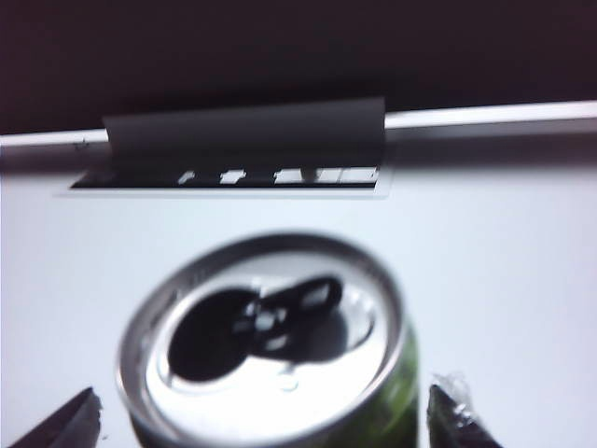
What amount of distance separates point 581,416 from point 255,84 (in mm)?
422

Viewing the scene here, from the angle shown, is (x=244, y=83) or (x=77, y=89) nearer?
(x=244, y=83)

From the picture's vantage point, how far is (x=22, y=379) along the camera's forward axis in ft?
0.884

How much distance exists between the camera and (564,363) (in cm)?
21.5

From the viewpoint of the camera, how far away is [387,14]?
0.403m

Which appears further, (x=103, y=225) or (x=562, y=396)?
(x=103, y=225)

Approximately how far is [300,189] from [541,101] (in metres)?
0.248

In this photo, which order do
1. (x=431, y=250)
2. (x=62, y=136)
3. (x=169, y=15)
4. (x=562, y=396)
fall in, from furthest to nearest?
(x=62, y=136), (x=169, y=15), (x=431, y=250), (x=562, y=396)

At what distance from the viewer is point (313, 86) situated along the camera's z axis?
0.464 m

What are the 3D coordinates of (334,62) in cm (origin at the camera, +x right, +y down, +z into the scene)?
(3.2, -16.7, 44.3)

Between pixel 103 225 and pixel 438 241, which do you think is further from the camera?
pixel 103 225

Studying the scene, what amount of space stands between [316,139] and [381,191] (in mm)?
119

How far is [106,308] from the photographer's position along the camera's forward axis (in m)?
0.314

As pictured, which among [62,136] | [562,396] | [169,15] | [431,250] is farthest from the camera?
[62,136]

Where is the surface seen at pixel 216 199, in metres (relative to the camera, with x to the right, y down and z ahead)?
(-0.087, -0.024, 0.425)

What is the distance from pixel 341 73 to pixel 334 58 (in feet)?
0.055

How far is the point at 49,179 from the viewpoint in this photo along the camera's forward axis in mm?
544

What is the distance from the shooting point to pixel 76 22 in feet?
1.657

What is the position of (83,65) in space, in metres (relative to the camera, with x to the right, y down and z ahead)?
(-0.278, -0.198, 0.537)

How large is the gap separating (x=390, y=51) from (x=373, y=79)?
0.032 meters

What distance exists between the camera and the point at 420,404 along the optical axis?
0.209m

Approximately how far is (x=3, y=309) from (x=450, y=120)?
1.491 feet

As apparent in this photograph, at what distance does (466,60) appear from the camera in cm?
40.8
